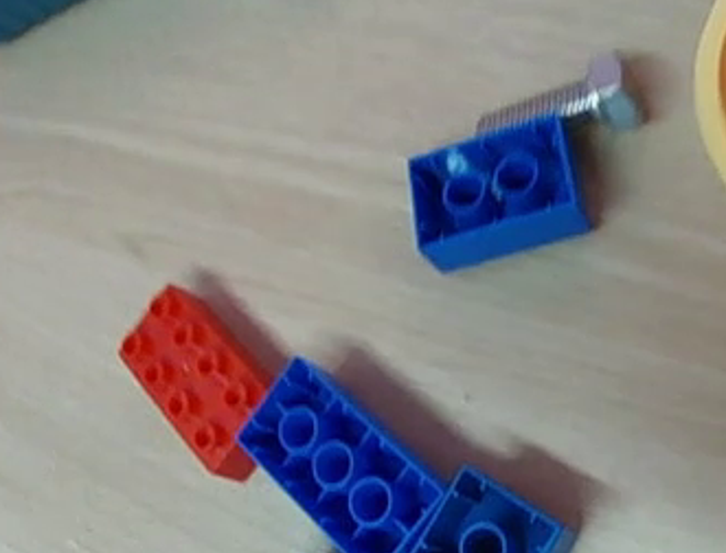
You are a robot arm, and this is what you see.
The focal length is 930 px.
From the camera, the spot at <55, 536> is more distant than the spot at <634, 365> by 7.7 cm.
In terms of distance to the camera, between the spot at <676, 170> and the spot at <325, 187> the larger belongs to the spot at <325, 187>.
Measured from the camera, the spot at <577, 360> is 25.4 cm away.
